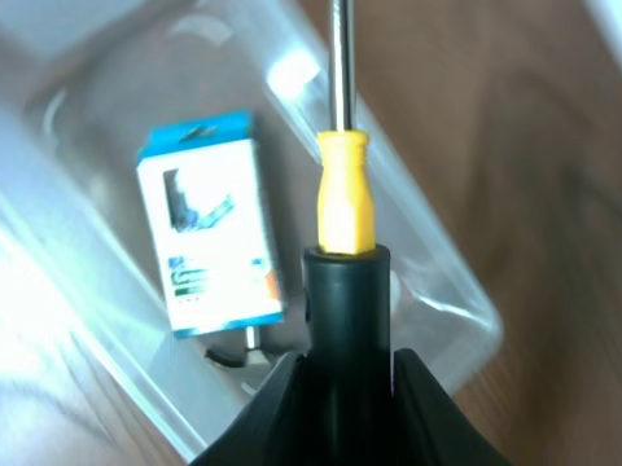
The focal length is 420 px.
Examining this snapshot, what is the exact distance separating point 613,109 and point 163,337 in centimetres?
42.2

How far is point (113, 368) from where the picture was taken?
0.312m

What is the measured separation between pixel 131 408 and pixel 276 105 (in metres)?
0.247

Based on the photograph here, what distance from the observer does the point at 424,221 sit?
1.103ft

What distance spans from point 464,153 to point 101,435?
350 millimetres

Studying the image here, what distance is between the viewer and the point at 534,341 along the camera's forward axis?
351mm

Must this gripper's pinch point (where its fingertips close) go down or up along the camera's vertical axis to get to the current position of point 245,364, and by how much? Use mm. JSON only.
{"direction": "down", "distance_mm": 65}

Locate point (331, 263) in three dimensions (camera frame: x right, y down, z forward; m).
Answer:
(0.004, 0.006, 0.080)

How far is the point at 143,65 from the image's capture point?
0.308 metres

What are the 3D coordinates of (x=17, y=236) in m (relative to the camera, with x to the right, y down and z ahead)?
(-0.201, 0.002, 0.302)

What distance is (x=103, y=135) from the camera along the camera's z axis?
0.306 m

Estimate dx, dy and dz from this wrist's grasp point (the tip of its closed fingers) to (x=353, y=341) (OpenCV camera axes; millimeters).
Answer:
(1, -14, -14)

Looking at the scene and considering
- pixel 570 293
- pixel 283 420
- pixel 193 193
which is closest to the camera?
pixel 283 420

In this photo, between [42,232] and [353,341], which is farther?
[42,232]

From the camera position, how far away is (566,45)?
34.6cm

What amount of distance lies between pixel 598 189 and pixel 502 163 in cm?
9.7

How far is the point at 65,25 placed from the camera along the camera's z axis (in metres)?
0.301

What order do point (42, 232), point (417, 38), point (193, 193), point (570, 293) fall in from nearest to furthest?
point (193, 193) < point (42, 232) < point (417, 38) < point (570, 293)

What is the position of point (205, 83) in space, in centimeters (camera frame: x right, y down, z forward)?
(-7.7, -11.0, 31.3)

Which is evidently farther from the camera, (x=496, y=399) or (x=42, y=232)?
(x=496, y=399)

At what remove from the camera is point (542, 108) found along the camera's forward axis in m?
0.345

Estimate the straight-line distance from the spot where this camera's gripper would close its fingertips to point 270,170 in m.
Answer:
0.243

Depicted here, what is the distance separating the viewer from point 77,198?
0.306m

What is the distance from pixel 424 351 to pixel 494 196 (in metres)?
0.142

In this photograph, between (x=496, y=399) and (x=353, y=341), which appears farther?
(x=496, y=399)

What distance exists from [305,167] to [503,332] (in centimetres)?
21.7

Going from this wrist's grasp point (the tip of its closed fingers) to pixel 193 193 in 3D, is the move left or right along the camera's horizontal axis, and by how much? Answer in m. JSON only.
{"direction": "left", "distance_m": 0.081}
